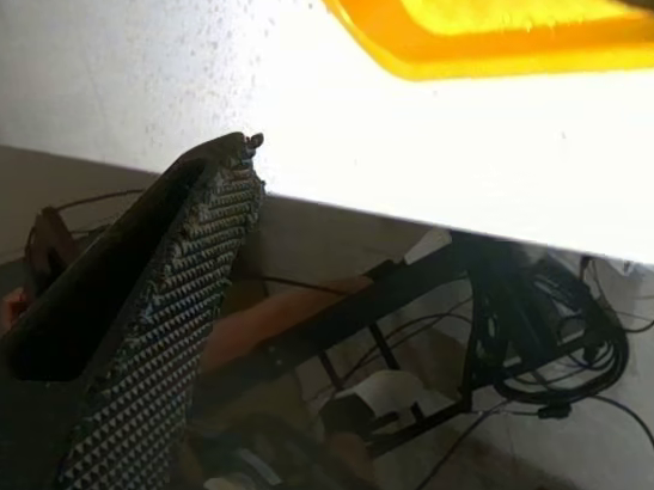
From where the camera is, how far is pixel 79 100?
546 millimetres

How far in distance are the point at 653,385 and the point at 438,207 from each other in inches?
40.57

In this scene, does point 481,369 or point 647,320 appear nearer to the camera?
point 647,320

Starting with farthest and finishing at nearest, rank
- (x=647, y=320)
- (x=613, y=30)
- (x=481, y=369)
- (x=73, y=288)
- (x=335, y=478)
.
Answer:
(x=481, y=369), (x=647, y=320), (x=335, y=478), (x=613, y=30), (x=73, y=288)

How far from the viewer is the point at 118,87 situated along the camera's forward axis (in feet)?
1.56

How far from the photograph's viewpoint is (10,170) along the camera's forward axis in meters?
1.72

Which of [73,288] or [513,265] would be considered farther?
[513,265]

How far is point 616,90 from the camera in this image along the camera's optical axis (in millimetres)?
186

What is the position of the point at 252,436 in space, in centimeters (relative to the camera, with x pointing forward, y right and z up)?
(58.1, -5.0, -13.8)

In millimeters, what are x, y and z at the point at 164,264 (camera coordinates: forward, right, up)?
(98, -19, -2)

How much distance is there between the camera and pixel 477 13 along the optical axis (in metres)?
0.22

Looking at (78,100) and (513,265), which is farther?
(513,265)

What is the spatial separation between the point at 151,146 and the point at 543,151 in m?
0.30

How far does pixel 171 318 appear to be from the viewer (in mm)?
98

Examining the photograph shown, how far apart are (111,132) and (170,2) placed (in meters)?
0.15

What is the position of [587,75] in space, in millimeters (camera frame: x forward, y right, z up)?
(193, 68, 45)

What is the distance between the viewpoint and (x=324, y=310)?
4.111 feet

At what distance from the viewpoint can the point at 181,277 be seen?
0.332ft

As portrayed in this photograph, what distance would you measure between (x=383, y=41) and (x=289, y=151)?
109 mm

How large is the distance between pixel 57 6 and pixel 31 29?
0.227ft

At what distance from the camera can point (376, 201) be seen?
0.30m

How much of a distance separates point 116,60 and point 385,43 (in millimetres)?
259

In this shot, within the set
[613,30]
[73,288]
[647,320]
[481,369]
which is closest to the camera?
[73,288]
